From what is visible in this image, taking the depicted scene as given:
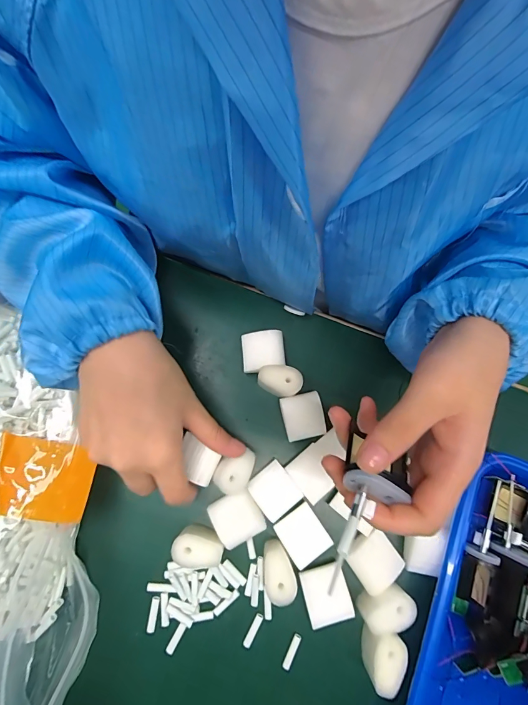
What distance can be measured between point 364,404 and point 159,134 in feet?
0.622

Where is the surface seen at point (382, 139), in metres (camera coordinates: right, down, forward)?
(0.054, -0.096, 0.163)

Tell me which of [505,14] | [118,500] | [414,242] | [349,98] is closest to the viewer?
[505,14]

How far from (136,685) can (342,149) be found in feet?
1.230

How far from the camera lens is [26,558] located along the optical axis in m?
0.276

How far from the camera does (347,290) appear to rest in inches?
10.55

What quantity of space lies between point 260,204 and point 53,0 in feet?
0.408

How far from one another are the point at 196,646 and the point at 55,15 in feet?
1.284

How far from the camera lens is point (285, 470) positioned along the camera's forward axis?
29.1 centimetres

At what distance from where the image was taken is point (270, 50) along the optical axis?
130mm

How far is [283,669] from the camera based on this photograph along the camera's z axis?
268 millimetres

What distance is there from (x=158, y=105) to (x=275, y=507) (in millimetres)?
271

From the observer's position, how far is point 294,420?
29.9cm

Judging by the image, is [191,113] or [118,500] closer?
[191,113]

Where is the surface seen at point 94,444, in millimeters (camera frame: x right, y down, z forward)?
(-108, 59, 229)

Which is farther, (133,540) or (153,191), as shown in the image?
(133,540)

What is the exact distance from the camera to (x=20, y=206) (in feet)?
0.810

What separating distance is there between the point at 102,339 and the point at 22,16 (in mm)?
154

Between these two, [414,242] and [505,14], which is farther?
[414,242]

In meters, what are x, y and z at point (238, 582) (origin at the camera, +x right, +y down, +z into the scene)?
(-0.020, 0.180, 0.281)

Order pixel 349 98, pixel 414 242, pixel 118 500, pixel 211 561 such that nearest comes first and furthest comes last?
pixel 349 98
pixel 414 242
pixel 211 561
pixel 118 500

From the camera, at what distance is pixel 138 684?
0.262 m

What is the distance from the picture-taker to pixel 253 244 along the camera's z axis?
0.756ft
